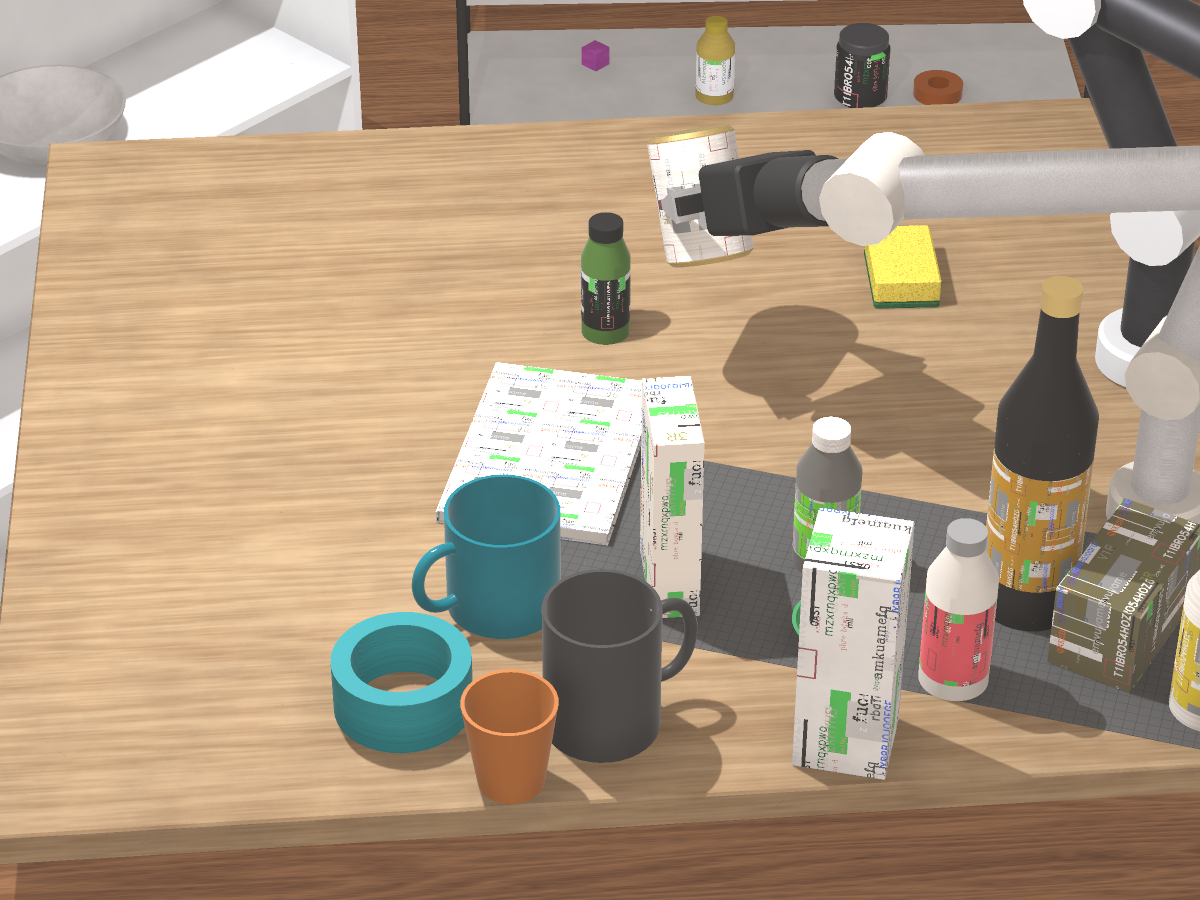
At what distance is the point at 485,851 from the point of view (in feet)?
10.167

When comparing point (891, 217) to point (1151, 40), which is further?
point (1151, 40)

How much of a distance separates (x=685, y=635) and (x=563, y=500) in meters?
0.243

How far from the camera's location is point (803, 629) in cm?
219.5

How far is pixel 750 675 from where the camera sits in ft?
7.735

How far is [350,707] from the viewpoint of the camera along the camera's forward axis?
2280 mm

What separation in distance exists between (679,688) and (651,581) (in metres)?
0.094

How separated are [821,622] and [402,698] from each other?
12.60 inches

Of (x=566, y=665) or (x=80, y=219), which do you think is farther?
(x=80, y=219)

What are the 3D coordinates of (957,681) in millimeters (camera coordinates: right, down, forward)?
(271, 176, 2322)

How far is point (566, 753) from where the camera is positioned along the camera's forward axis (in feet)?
7.502

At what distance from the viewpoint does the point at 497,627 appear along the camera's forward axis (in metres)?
2.383

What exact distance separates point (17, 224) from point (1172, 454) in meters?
1.184

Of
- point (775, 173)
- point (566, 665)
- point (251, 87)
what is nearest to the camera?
point (566, 665)

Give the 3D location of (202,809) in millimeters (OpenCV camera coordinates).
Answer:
(-291, 263, 2241)

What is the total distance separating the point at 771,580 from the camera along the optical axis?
2.447m

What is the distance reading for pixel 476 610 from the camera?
7.803 feet
